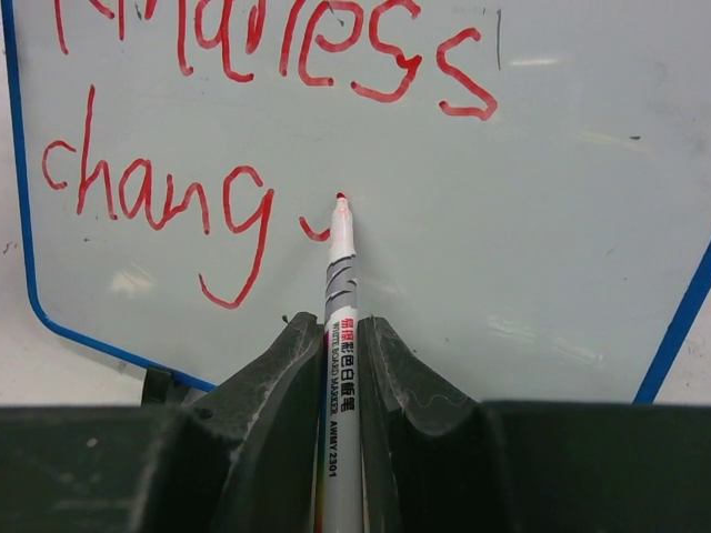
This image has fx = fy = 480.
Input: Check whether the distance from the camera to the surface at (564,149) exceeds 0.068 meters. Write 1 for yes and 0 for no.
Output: 1
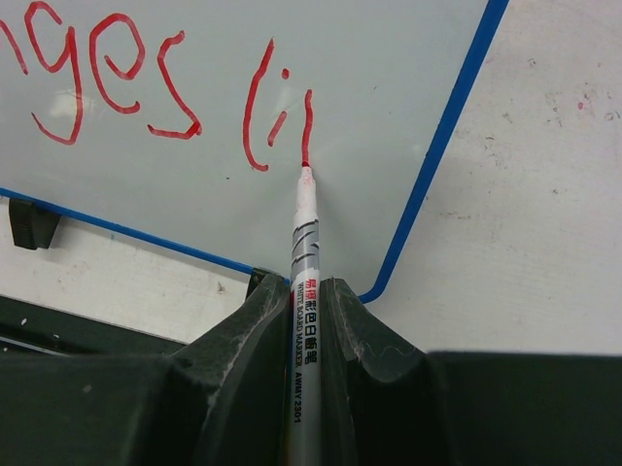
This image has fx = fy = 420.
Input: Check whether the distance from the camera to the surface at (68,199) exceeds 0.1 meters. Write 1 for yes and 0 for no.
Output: 1
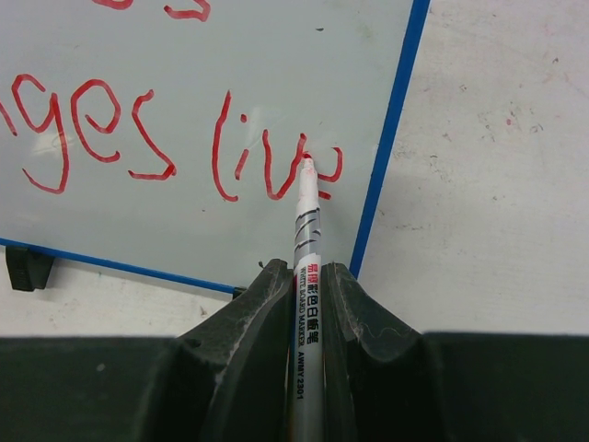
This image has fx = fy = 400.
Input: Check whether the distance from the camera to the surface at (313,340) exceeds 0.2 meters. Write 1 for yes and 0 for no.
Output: 0
